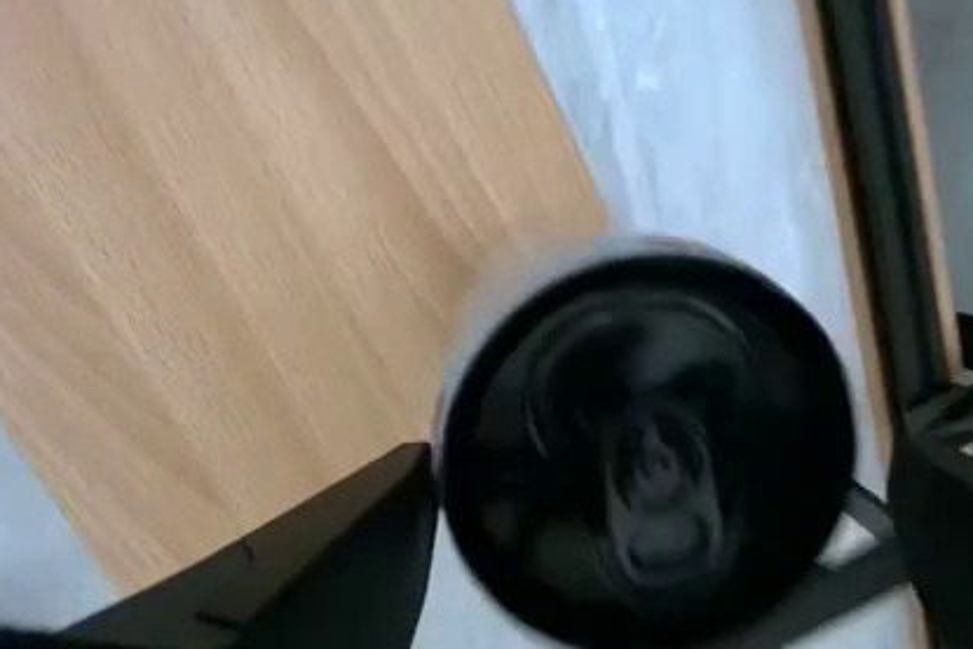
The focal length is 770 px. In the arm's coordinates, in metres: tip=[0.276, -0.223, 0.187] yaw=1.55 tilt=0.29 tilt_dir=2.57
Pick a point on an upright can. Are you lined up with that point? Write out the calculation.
Upright can: pixel (648, 443)
Going straight down, the gripper lands at: (659, 488)
Error right in the image: about -0.005 m
Error up in the image: about 0.009 m
Image right, in the arm's axes = (cos(yaw), sin(yaw)) = (cos(1.55), sin(1.55)) = (0.021, 1.000)
Image up, in the arm's axes = (-sin(yaw), cos(yaw)) = (-1.000, 0.021)
Move = error right * image right + error up * image up = -0.005 * (0.021, 1.000) + 0.009 * (-1.000, 0.021) = (-0.009, -0.005) m
Target = tip + move = (0.276, -0.223) + (-0.009, -0.005) = (0.267, -0.228) m
Length of the move = sqrt((-0.009)^2 + (-0.005)^2) = 0.010 m
Lined up (within 0.02 m)? 0.010 < 0.02, so yes
